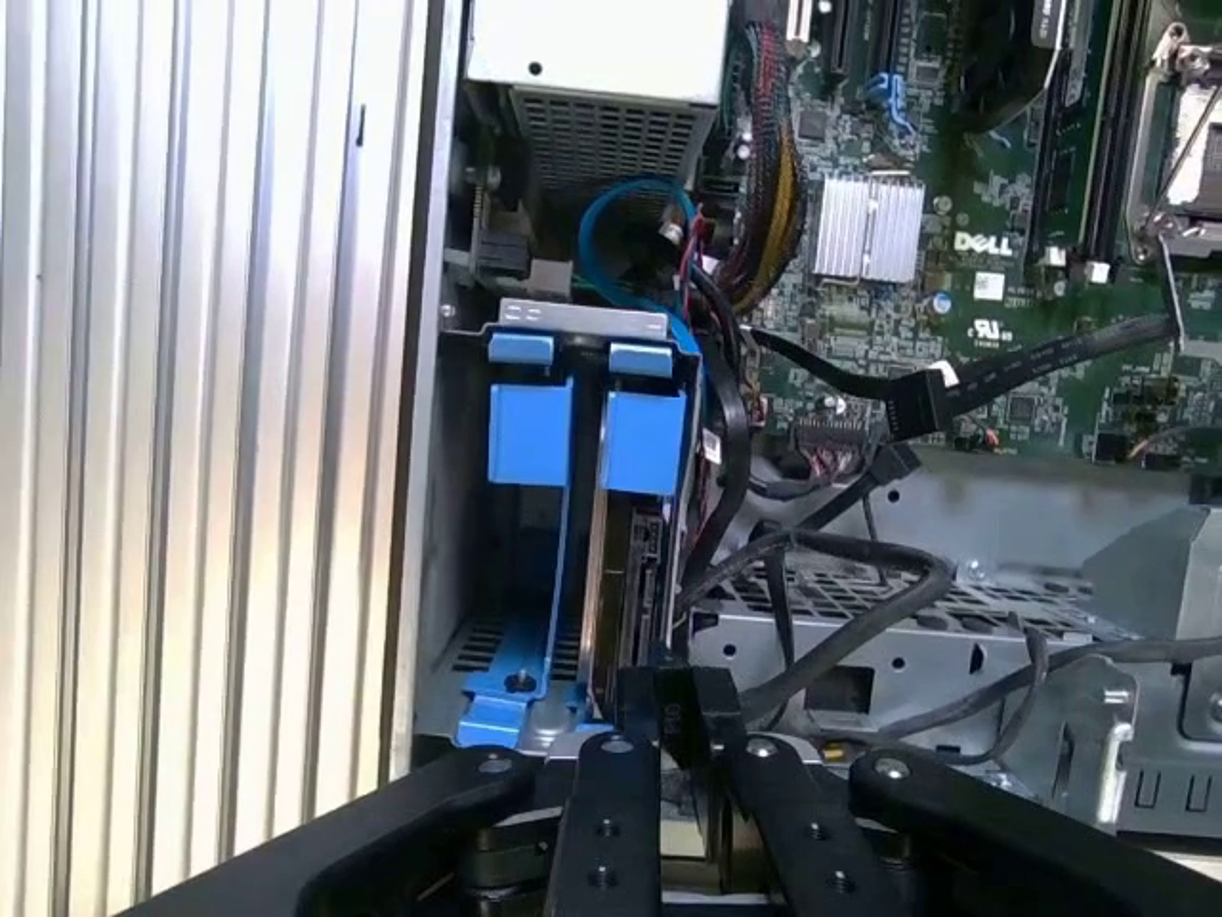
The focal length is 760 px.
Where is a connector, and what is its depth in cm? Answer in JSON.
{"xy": [919, 411], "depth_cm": 16.3}
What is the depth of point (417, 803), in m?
0.097
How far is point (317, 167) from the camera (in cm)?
34.3
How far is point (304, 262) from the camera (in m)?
0.346
